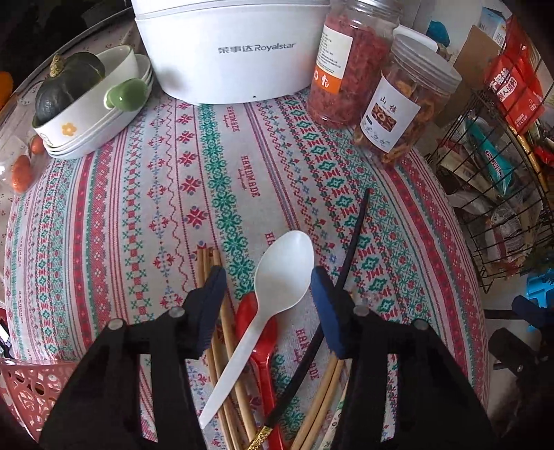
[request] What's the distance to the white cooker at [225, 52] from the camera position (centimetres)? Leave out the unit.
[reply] 13.0
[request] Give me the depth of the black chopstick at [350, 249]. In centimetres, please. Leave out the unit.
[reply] 14.5
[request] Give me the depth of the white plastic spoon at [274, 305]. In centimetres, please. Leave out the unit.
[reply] 12.3
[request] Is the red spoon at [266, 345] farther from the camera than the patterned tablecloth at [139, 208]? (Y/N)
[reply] N
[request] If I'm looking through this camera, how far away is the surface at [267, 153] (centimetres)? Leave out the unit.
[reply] 17.7
